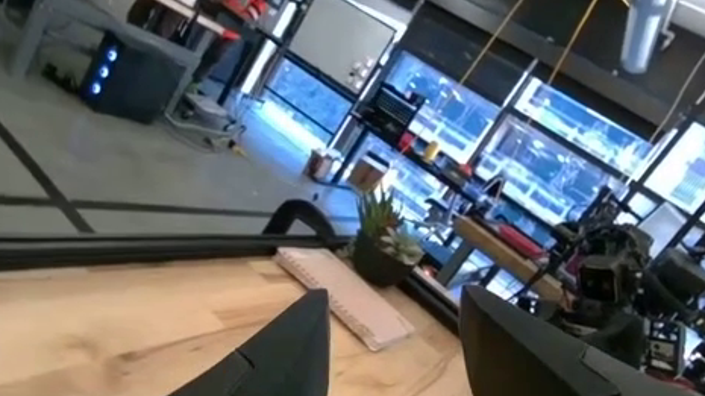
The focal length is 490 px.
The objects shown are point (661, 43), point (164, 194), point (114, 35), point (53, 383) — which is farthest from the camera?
point (661, 43)

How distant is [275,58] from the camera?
202.08 inches

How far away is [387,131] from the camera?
476.0 cm

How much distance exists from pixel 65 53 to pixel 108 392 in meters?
3.53

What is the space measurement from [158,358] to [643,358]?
0.47 metres

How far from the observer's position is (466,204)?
14.921 ft

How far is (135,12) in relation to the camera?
3244mm

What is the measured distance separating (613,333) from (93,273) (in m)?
0.50

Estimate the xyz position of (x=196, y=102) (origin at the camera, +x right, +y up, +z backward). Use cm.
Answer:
(-127.8, 77.7, -404.4)

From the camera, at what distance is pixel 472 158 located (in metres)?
4.59

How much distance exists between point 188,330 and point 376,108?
176.61 inches

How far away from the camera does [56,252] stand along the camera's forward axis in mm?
374

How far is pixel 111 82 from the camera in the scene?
311.0 centimetres

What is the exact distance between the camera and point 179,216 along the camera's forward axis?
8.441 feet

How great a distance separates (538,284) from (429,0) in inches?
142.77

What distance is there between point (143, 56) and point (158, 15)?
1.200 feet

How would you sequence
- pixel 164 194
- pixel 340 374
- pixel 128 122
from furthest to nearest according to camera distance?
1. pixel 128 122
2. pixel 164 194
3. pixel 340 374

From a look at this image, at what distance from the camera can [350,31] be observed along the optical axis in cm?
487.7

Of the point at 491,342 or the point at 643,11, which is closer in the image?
the point at 491,342

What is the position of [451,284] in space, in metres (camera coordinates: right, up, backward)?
(0.472, -0.417, -2.346)

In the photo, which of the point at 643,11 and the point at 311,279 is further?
the point at 643,11

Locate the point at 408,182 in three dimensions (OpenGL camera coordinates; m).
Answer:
(0.538, 0.141, -4.760)
